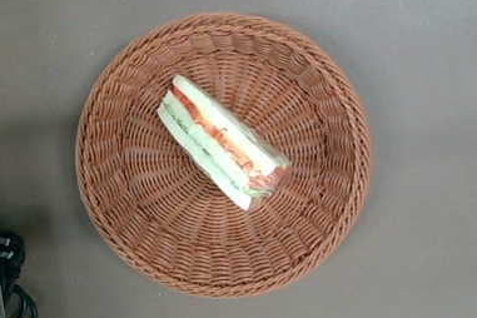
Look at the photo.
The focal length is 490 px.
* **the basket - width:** 288 millimetres
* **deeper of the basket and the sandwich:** the basket
